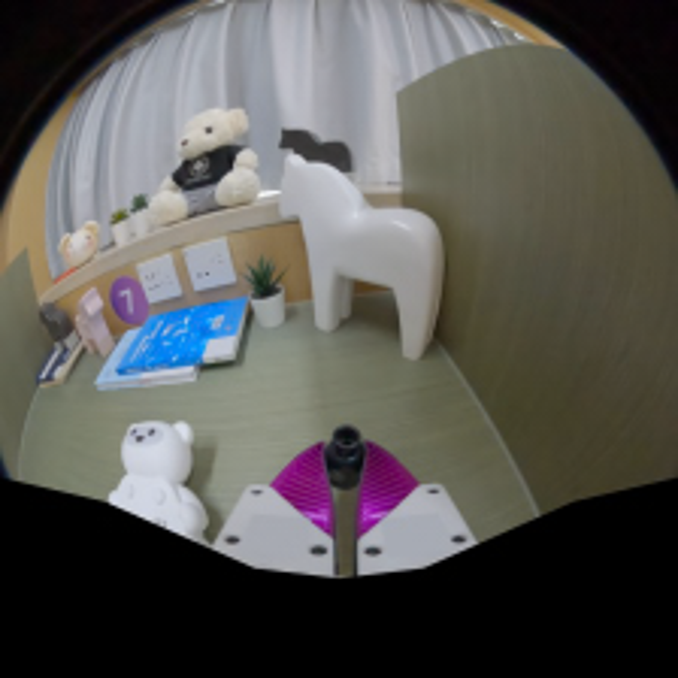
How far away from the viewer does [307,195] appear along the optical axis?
0.999ft

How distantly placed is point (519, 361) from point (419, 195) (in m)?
0.27

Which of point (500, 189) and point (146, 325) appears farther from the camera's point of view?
point (146, 325)

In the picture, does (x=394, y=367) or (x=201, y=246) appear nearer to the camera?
(x=394, y=367)

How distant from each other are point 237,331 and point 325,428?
0.681ft

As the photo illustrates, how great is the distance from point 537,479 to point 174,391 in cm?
45.1

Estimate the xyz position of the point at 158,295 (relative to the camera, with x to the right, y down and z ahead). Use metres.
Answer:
(-0.354, -0.084, 0.425)

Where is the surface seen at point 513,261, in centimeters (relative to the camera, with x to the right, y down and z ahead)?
(15.1, -6.6, 18.7)

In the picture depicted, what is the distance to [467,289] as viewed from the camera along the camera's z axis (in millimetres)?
271

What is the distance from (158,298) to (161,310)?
29 mm

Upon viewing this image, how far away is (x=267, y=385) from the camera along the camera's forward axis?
1.070 feet

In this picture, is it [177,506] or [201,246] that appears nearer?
[177,506]

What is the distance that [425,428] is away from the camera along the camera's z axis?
257mm

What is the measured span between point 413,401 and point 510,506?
168mm

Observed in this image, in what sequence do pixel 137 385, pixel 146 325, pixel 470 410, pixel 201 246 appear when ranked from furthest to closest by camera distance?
pixel 146 325 → pixel 201 246 → pixel 137 385 → pixel 470 410

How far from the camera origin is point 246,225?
393 mm

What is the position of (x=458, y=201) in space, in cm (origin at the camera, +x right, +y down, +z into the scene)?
(13.2, -15.2, 24.4)

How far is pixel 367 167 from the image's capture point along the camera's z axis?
0.74 meters

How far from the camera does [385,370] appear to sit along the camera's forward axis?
0.33 meters

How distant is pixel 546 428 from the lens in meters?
0.16

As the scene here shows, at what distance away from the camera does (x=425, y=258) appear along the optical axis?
0.27 m

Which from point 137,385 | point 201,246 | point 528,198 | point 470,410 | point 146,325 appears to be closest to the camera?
point 528,198

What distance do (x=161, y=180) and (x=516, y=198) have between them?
3.444 feet
